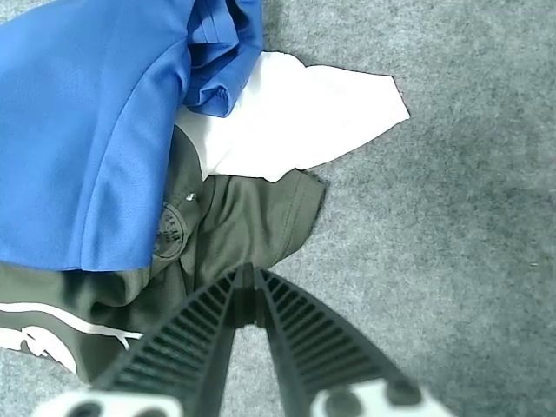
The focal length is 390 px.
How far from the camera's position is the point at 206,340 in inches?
3.72

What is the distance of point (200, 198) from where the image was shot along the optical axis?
23.9 centimetres

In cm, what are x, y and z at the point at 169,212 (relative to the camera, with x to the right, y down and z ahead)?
(-6.1, 0.2, 22.3)

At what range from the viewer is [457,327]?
0.830 ft

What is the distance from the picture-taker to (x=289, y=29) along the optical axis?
0.28 metres

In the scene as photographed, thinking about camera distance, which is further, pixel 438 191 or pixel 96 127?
pixel 438 191

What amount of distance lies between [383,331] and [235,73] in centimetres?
18.8

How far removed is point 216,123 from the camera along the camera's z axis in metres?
0.25

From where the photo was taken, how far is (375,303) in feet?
0.85

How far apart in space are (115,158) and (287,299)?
0.454 ft

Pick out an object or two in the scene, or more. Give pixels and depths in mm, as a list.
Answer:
- dark olive shirt (243,217): 262 mm
- white shirt (295,122): 257 mm
- blue shirt (87,130): 201 mm

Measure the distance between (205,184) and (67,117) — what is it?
0.08 meters

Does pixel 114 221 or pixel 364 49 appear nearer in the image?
pixel 114 221

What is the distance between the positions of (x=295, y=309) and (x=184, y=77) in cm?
16.2

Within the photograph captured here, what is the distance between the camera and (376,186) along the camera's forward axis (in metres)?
0.26

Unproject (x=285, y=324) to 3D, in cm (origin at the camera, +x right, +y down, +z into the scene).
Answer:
(0.2, 2.9, 9.9)

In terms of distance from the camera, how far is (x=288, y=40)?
27.7 cm

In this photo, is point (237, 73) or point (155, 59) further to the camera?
point (237, 73)
